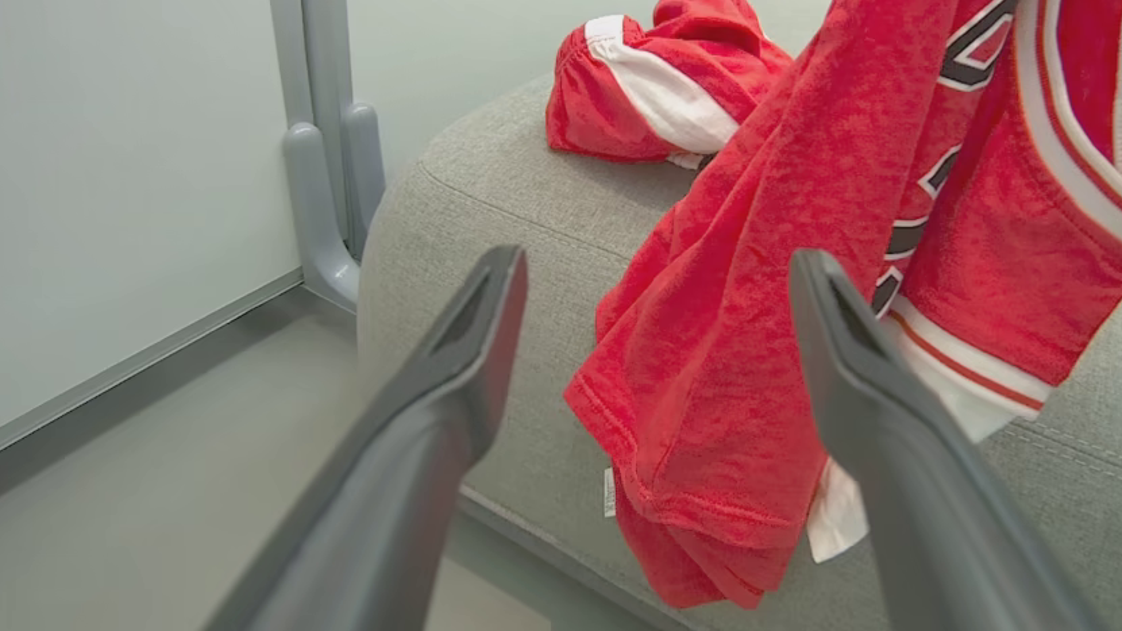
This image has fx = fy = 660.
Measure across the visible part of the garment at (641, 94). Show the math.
Physical size ≈ 13.1 cm
Edges: (571, 150), (750, 8)
Size in the image = √((750 − 571)² + (150 − 8)²) = 228 px
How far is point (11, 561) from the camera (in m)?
0.43
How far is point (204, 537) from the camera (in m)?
0.48
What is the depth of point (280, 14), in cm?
54.4
